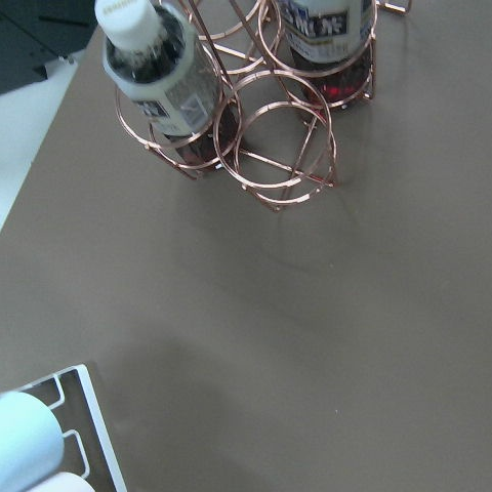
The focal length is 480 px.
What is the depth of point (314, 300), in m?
0.435
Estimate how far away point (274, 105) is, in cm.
45.4
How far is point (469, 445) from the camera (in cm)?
40.1
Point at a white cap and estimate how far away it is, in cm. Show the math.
Location: (130, 23)
Edge pixels: (100, 25), (160, 25)
Span in the image = 160 − 100 = 60 px
True span ≈ 3.6 cm
Distance from the camera = focal length × true span / span in the image = 480 × 3.6 / 60 = 28.8 cm
